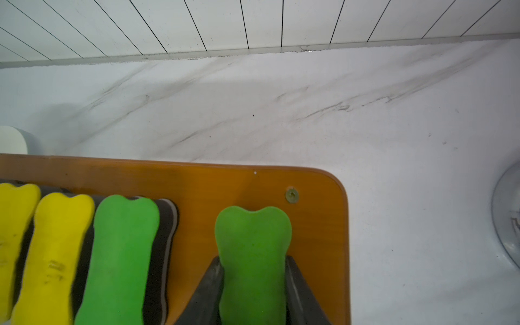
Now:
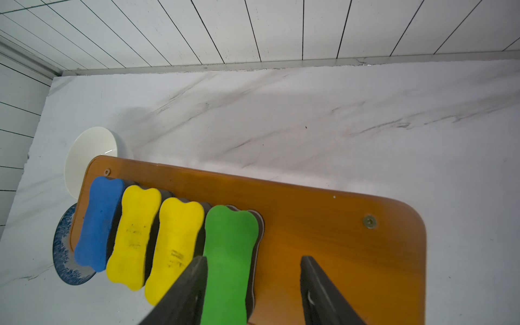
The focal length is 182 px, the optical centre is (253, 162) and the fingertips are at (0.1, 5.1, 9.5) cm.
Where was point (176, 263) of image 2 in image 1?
[55, 277]
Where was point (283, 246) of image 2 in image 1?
[201, 237]
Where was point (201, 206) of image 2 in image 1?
[92, 199]
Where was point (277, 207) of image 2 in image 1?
[192, 191]
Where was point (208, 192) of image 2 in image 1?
[113, 184]
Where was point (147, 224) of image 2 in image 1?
[18, 231]
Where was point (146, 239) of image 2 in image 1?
[15, 252]
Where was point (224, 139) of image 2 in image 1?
[167, 133]
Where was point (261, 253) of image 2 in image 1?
[175, 249]
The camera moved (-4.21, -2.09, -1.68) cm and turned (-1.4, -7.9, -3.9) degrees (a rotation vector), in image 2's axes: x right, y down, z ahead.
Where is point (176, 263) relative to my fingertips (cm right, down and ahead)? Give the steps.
Same point in image 1: (55, 277)
Lens distortion: small
Without the rotation = (55, 277) rotated by (1.4, 7.9, 3.9) degrees = (99, 246)
Disparity in x = 99 − 176 = -77 px
Pixels from centre = 99 − 253 = -154 px
Depth = (focal length × move right − pixels from centre × move ahead) / disparity = (182 × (-4.21) − (-154) × (-1.68)) / (-77) = (-766.22 − 258.72) / (-77) = -1024.94 / (-77) = 13.3 cm
Right of the camera ≈ -5.6 cm
Down from the camera ≈ 6.9 cm
From the fingertips = (right, down, depth) − fingertips = (-5.6, 6.9, 13.3) − (0.1, 5.1, 9.5) = (-5.7, 1.8, 3.8) cm
Between the fingers? no
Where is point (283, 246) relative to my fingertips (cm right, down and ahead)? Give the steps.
Same point in image 1: (201, 237)
Lens distortion: small
Without the rotation = (201, 237) rotated by (1.4, 7.9, 3.9) degrees = (223, 227)
Disparity in x = 223 − 283 = -60 px
Pixels from centre = 223 − 253 = -30 px
Depth = (focal length × move right − pixels from centre × move ahead) / disparity = (182 × (-4.21) − (-30) × (-1.68)) / (-60) = (-766.22 − 50.4) / (-60) = -816.62 / (-60) = 13.6 cm
Right of the camera ≈ 2.3 cm
Down from the camera ≈ 5.8 cm
From the fingertips = (right, down, depth) − fingertips = (2.3, 5.8, 13.6) − (0.1, 5.1, 9.5) = (2.2, 0.7, 4.1) cm
Between the fingers? no
